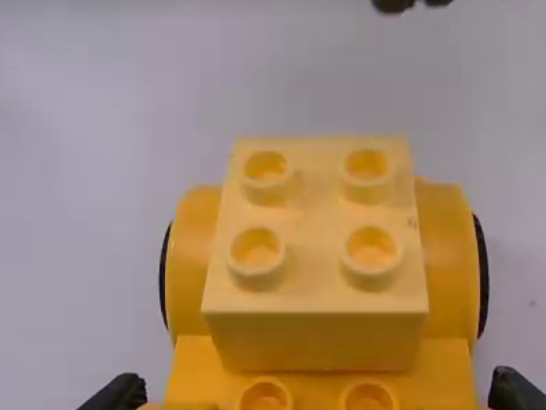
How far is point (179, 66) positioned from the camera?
204 millimetres

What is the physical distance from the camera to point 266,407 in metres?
0.083

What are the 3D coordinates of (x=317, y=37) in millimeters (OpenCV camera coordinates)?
(17, -64, 207)

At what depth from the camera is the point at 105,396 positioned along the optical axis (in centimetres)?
8.3

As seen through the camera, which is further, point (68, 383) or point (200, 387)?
point (68, 383)

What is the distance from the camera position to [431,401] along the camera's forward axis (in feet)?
0.265

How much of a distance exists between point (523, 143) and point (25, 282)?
14.1cm

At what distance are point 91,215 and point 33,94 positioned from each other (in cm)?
7.4

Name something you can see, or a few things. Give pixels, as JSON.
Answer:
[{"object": "black-tyred wheels", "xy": [484, 277]}]

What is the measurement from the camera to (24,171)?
17.2 cm

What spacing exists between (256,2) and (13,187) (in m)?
0.128

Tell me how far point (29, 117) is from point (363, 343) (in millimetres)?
159

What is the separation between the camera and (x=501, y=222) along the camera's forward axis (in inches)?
5.25

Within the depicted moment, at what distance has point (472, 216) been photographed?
0.091 meters

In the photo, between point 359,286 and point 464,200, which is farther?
point 464,200

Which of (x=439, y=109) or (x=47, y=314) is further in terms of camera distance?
(x=439, y=109)

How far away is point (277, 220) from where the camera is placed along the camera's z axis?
0.082 m

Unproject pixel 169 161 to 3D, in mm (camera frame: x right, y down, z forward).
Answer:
(-31, -13, 166)
